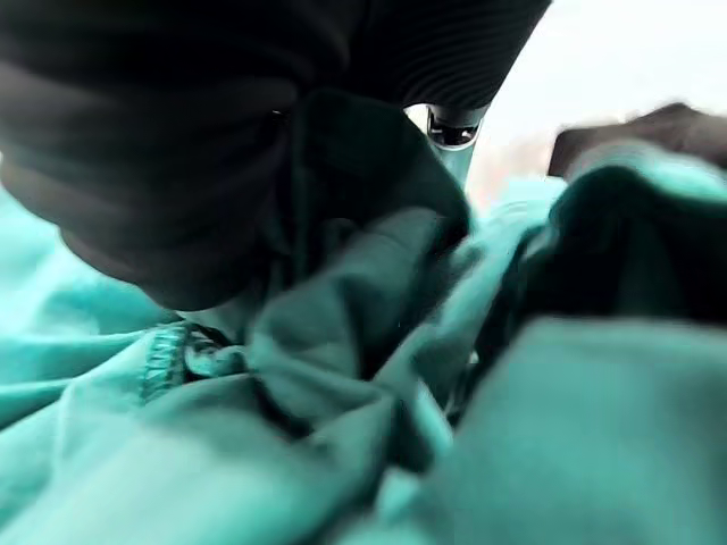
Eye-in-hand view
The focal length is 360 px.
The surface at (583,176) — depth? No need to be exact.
About 8 cm.
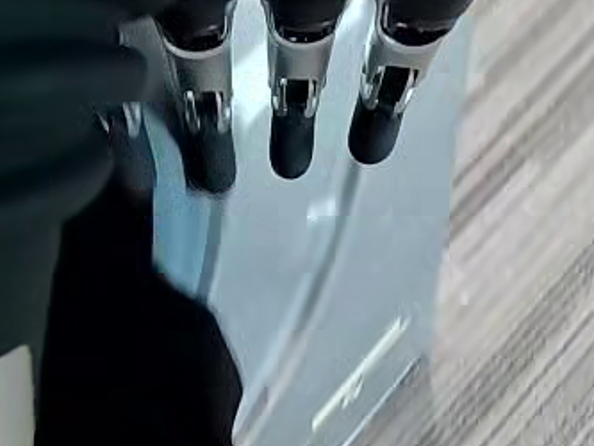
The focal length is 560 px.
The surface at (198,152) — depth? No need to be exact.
About 15 cm.
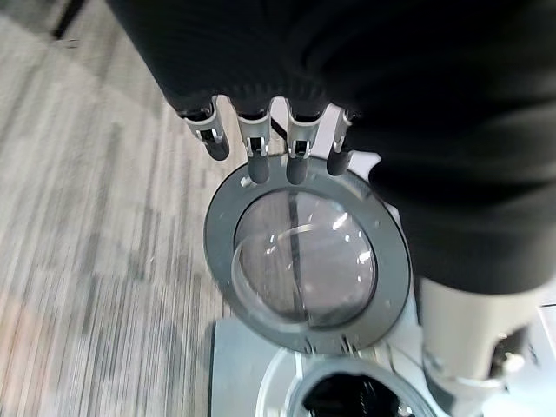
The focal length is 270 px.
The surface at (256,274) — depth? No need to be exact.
About 51 cm.
